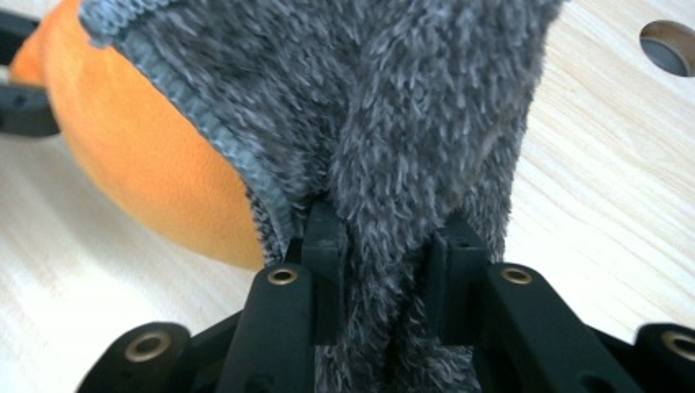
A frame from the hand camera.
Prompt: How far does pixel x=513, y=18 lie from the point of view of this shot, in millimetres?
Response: 70mm

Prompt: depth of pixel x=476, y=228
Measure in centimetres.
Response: 9.3cm

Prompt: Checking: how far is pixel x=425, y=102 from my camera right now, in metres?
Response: 0.074m

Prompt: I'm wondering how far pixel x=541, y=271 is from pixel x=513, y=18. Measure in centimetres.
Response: 15.5cm

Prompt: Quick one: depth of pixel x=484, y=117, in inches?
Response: 3.0in

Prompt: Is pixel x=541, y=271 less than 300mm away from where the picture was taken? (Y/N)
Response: Y

